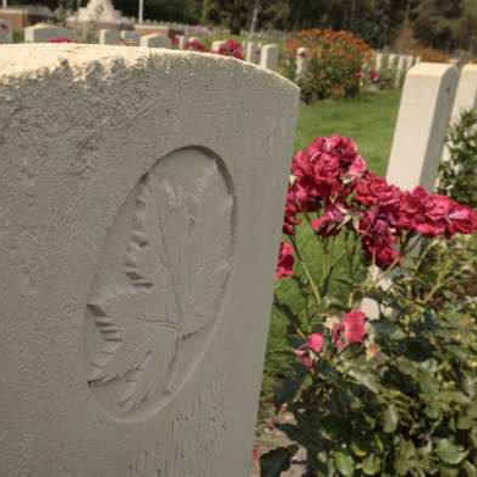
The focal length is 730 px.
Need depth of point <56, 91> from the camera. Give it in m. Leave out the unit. 1.081
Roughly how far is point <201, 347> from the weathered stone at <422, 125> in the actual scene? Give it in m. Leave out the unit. 1.394
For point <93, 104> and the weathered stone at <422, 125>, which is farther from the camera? weathered stone at <422, 125>
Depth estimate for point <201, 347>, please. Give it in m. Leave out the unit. 1.422
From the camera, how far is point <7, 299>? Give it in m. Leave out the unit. 1.087
